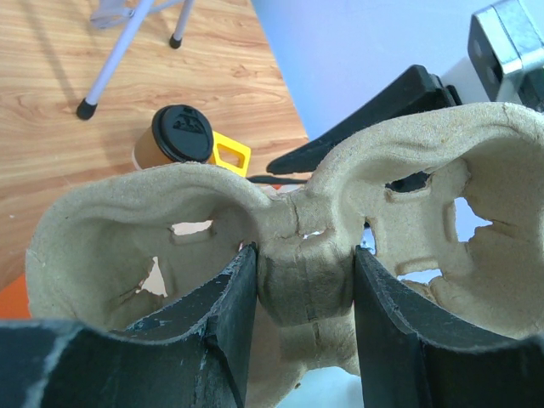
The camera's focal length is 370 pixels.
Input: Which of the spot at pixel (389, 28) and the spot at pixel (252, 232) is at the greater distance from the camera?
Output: the spot at pixel (389, 28)
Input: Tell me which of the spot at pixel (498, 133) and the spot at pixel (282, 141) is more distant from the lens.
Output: the spot at pixel (282, 141)
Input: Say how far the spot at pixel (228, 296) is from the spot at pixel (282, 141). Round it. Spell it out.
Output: seventy-seven centimetres
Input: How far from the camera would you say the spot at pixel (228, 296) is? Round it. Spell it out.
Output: nine centimetres
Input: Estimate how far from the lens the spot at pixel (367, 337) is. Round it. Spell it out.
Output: ten centimetres
